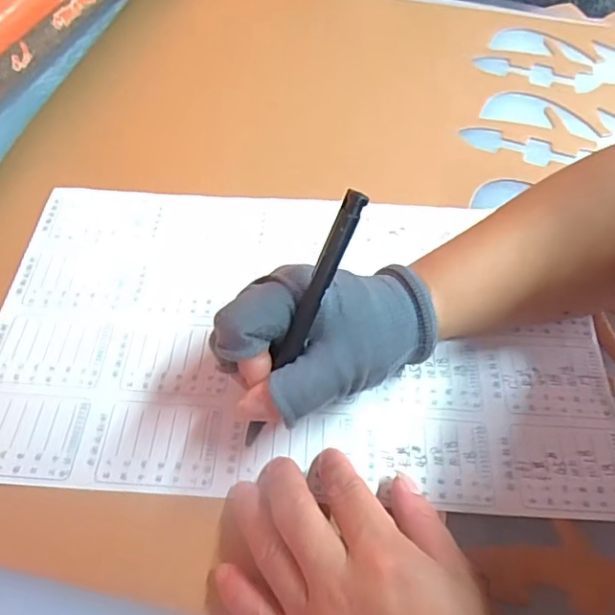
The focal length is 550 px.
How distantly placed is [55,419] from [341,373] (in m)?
0.154

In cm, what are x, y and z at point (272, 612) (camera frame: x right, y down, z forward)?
(-1.4, 12.3, 22.0)

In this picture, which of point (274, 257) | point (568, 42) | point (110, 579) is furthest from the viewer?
point (568, 42)

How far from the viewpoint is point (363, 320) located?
0.817 ft

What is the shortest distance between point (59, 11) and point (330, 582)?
0.427m

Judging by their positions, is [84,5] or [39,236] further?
[84,5]

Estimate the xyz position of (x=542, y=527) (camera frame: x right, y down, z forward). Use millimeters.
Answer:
(113, 106, 263)

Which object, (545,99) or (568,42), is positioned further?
(568,42)

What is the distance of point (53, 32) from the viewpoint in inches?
15.78

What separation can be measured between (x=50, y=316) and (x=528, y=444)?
0.901ft

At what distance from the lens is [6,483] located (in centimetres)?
26.5

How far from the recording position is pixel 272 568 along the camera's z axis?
8.76 inches

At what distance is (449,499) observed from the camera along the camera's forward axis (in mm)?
267

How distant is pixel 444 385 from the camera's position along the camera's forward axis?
0.302 m

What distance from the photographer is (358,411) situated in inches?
11.48

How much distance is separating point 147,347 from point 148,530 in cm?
9.9

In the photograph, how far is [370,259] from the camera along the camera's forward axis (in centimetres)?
35.3

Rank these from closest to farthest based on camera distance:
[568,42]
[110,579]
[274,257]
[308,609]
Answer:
[308,609]
[110,579]
[274,257]
[568,42]

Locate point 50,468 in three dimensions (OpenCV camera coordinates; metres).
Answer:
(-0.127, 0.079, 0.269)

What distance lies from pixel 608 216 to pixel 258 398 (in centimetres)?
20.4

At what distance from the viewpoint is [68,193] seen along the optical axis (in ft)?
1.210

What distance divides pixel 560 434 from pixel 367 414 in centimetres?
10.2

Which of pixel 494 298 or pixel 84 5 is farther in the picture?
pixel 84 5
